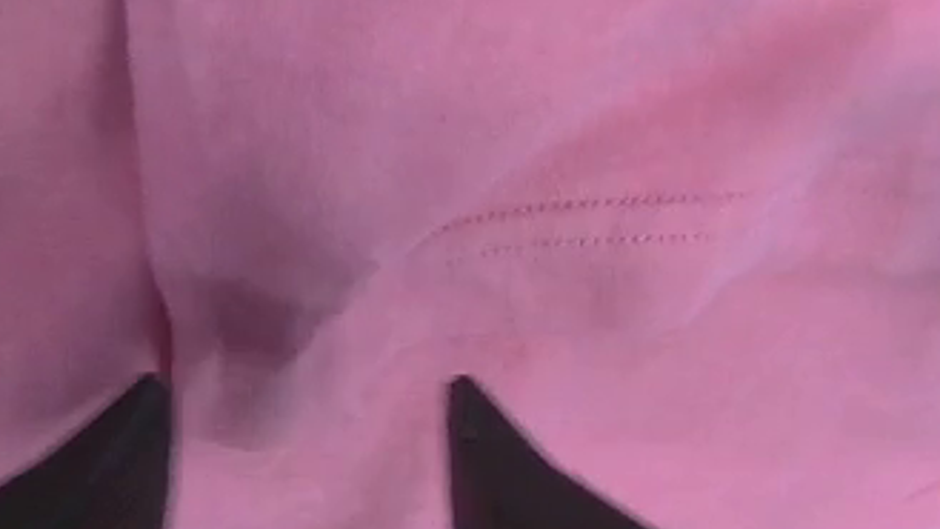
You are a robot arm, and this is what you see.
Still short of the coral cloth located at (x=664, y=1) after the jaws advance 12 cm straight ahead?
no
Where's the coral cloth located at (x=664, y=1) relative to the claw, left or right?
right
